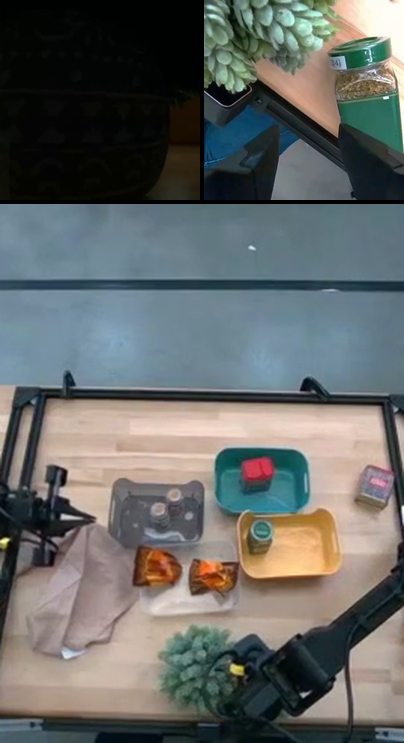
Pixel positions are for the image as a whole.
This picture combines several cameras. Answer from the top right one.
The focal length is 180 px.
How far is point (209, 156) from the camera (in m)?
0.452
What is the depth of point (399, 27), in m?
0.141
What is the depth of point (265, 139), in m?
0.081
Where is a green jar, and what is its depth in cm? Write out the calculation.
Location: (369, 94)
Opposite edges: (337, 102), (398, 92)
Size in pixels = √((398 - 337)² + (102 - 92)²) = 62 px
Real size ≈ 4.1 cm
Depth = focal length · real size / size in pixels = 180 · 4.1 / 62 = 11.9 cm
